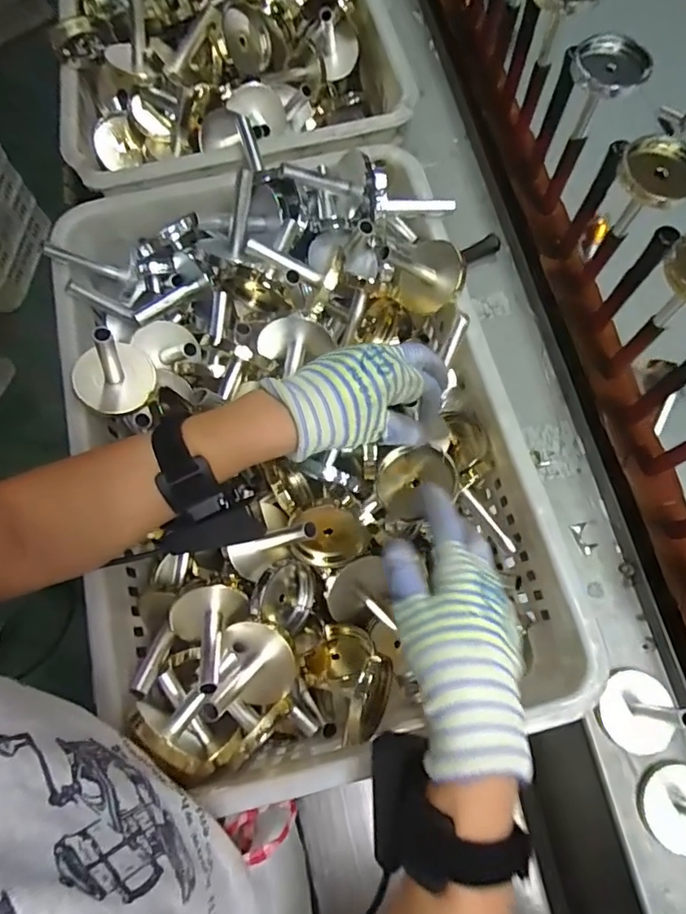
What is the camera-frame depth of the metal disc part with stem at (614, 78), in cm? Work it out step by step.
Edges: (569, 137), (652, 58)
True size across the view ≈ 10.6 cm
Apparent size = √((652 − 569)² + (137 − 58)²) = 115 px
Focal length ≈ 540 px
Depth = focal length × true size / apparent size = 540 × 10.6 / 115 = 49.8 cm
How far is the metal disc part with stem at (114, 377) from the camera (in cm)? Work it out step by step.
Edges: (78, 359), (147, 402)
True size across the view ≈ 6.9 cm
Apparent size = √((147 − 78)² + (402 − 359)²) = 81 px
Depth = focal length × true size / apparent size = 540 × 6.9 / 81 = 46.0 cm
